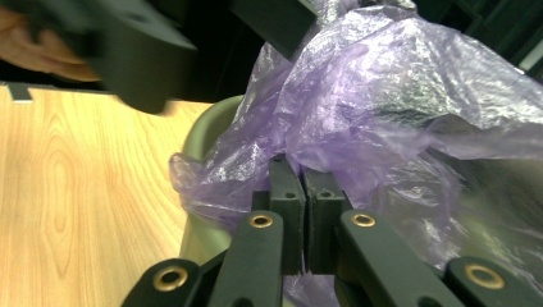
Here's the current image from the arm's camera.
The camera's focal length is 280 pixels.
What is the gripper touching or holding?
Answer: A purple plastic bag
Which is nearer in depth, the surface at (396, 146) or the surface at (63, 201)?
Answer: surface at (396, 146)
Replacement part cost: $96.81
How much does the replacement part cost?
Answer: $96.81
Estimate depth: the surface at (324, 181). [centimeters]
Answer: 8.9
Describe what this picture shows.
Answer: A black robot gripper is at a thin, translucent purple plastic bag lining a pale green bin, with a light wood-grain surface to the left.
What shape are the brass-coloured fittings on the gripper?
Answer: They are round rings.
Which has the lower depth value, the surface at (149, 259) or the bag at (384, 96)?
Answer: bag at (384, 96)
